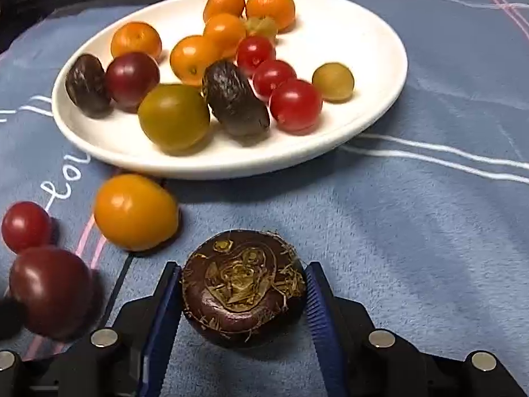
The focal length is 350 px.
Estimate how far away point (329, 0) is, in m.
0.288
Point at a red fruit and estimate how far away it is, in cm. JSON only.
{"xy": [275, 72], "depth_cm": 21.2}
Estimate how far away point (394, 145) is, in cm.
20.0
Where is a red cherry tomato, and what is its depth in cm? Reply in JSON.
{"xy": [294, 106], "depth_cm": 19.1}
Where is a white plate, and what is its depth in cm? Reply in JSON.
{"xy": [333, 28], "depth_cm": 28.3}
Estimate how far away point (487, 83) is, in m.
0.233
